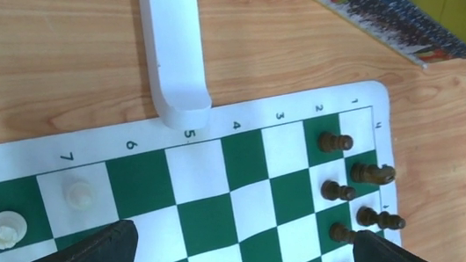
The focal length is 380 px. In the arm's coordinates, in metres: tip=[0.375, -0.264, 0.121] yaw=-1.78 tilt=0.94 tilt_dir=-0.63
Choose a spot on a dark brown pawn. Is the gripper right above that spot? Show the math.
Dark brown pawn: pixel (332, 142)
Going straight down, the gripper lands at: (163, 207)
Error right in the picture ≈ 0.125 m
Error up in the picture ≈ 0.046 m
Picture right, in the arm's axes = (cos(yaw), sin(yaw)) = (cos(-1.78), sin(-1.78)) = (-0.208, -0.978)
Picture up, in the arm's axes = (-sin(yaw), cos(yaw)) = (0.978, -0.208)
Move = error right × picture right + error up × picture up = 0.125 × (-0.208, -0.978) + 0.046 × (0.978, -0.208) = (0.019, -0.132) m
Goal = tip + move = (0.375, -0.264) + (0.019, -0.132) = (0.394, -0.396) m
Distance to move = √(0.019² + (-0.132)²) = 0.133 m
Lined up (within 0.02 m)? 0.133 ≥ 0.02, so no
